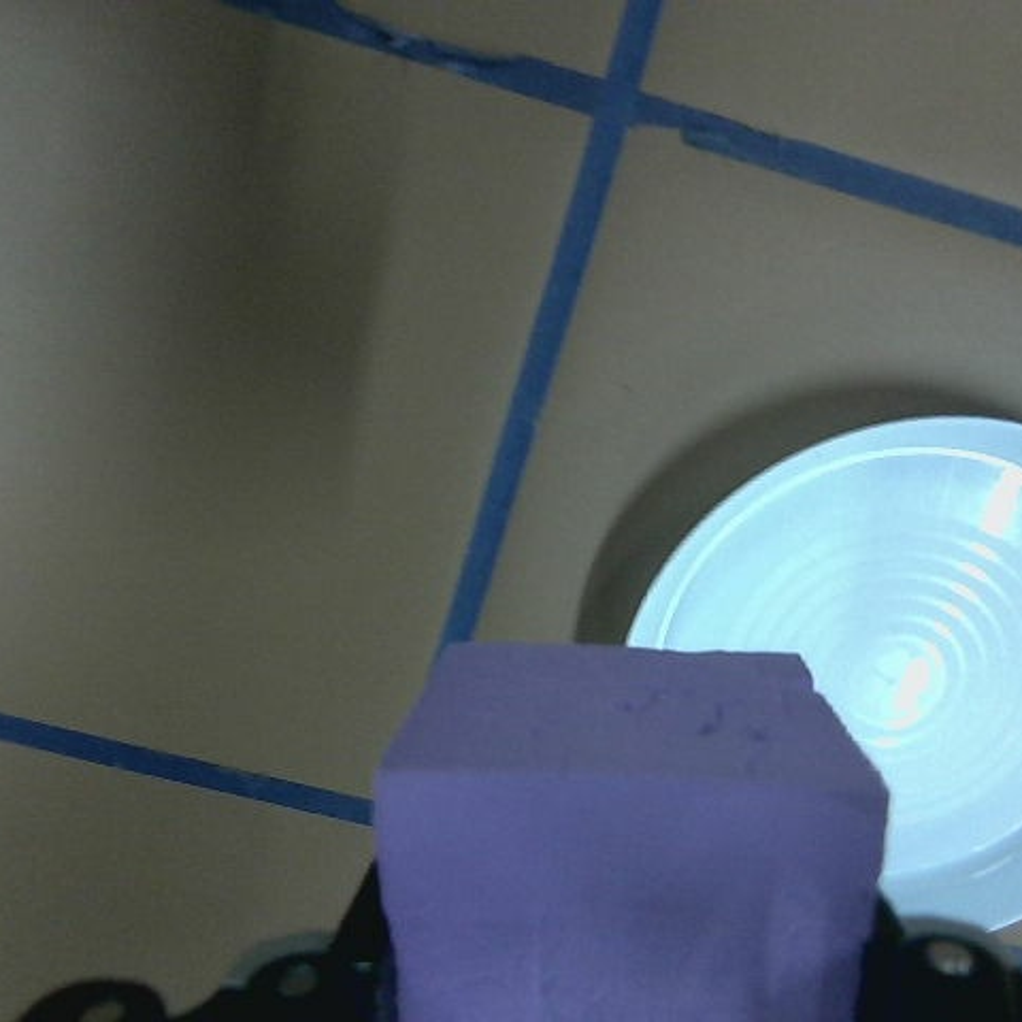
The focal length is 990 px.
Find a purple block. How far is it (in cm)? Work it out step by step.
Location: (631, 842)
Opposite edges: (375, 832), (884, 832)
Apparent span = 884 − 375 = 509 px
Physical span ≈ 6.2 cm
Depth = focal length × physical span / apparent span = 990 × 6.2 / 509 = 12.1 cm
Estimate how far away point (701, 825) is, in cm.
11.9
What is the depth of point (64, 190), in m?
0.279
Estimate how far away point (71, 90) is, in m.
0.272
